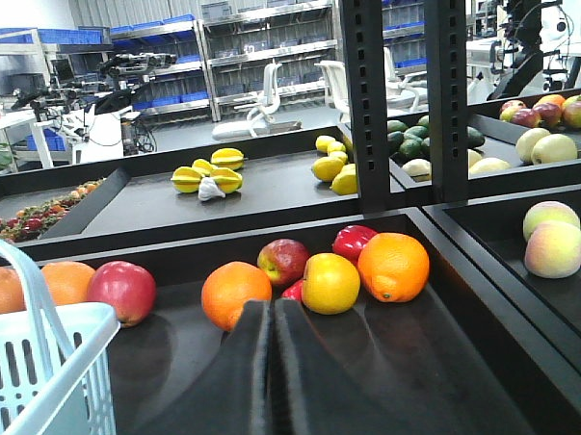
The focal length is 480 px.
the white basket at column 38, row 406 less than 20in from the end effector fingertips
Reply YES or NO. YES
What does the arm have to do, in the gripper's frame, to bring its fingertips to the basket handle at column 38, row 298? 6.6in to the left, 4.2in down and 7.8in forward
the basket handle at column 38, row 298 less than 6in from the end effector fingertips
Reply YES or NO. NO
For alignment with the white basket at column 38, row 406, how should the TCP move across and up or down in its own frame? 5.6in to the left and 5.6in down
